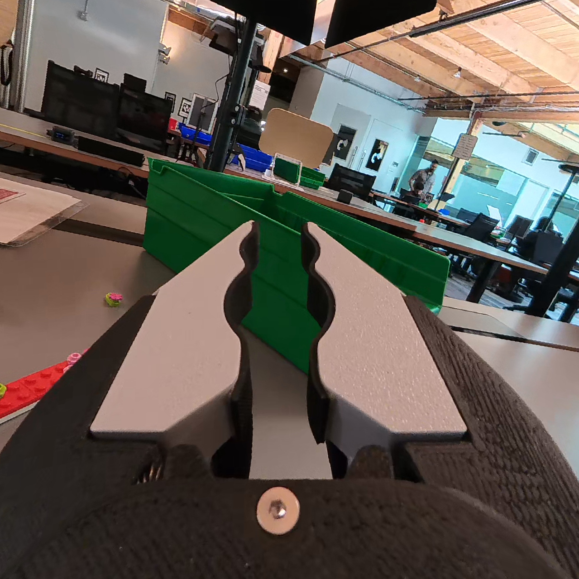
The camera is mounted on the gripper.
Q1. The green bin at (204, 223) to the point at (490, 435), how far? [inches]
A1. Around 12.0 in, point to point.

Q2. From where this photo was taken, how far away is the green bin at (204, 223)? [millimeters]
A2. The camera is 336 mm from the green bin at (204, 223).

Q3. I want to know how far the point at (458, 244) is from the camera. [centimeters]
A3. Depth: 218.6 cm.

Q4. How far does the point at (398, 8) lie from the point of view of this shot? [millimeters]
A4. Approximately 382 mm.

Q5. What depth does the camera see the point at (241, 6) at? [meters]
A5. It's 0.480 m away.

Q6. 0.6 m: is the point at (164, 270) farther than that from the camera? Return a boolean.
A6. false

